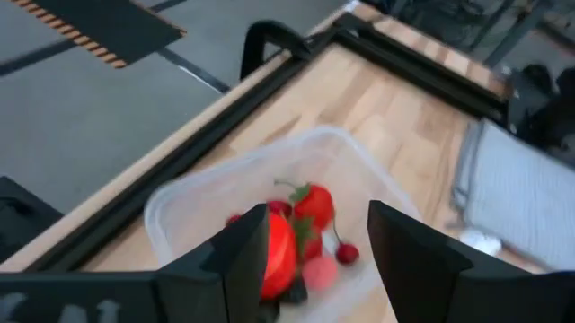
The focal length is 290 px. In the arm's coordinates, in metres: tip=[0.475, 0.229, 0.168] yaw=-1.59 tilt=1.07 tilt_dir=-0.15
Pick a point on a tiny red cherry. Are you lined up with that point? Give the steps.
Tiny red cherry: at (348, 252)
Going straight down, the gripper lands at: (255, 319)
Gap right in the picture ≈ 0.078 m
Gap up in the picture ≈ 0.056 m
Picture right, in the arm's axes = (cos(yaw), sin(yaw)) = (cos(-1.59), sin(-1.59)) = (-0.019, -1.000)
Picture up, in the arm's axes = (-sin(yaw), cos(yaw)) = (1.000, -0.019)
Move = gap right × picture right + gap up × picture up = 0.078 × (-0.019, -1.000) + 0.056 × (1.000, -0.019) = (0.055, -0.079) m
Goal = tip + move = (0.475, 0.229) + (0.055, -0.079) = (0.530, 0.150) m
Distance to move = √(0.055² + (-0.079)²) = 0.096 m
Lined up (within 0.02 m)? 0.096 ≥ 0.02, so no
